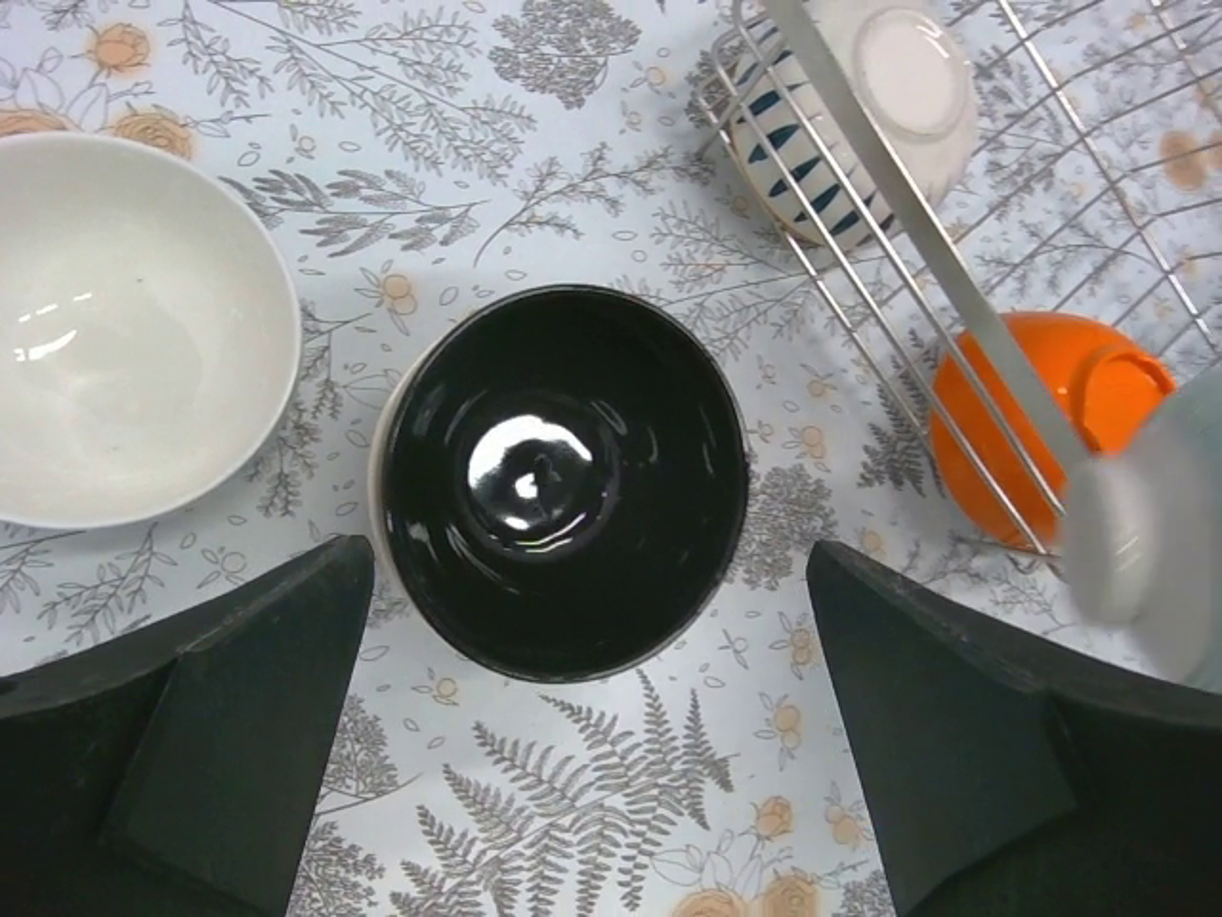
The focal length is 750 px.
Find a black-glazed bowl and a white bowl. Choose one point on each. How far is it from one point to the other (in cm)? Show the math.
Black-glazed bowl: at (558, 469), depth ≈ 25.6 cm
White bowl: at (149, 319), depth ≈ 26.3 cm
Offset in the image plane ≈ 15.5 cm
Depth offset = 26.3 - 25.6 = 0.7 cm
Distance = √(offset in the image plane² + depth offset²) = √(15.5² + 0.7²) = 15.5 cm
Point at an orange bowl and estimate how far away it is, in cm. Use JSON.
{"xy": [1100, 377], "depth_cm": 31.4}
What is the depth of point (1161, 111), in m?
0.460
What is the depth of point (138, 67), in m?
0.285
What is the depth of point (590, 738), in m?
0.313
